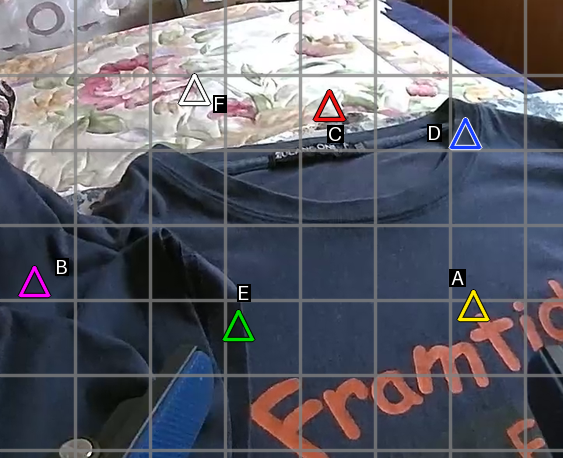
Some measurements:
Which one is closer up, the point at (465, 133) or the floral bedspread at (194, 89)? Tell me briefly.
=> The point at (465, 133) is in front.
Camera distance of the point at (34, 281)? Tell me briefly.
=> About 184 mm from the camera.
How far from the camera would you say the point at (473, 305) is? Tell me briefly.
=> 206 mm from the camera.
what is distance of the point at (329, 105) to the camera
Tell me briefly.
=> Its depth is about 862 mm.
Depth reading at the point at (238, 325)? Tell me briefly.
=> It's about 200 mm away.
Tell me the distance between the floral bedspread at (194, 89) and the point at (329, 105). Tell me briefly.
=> ~284 mm
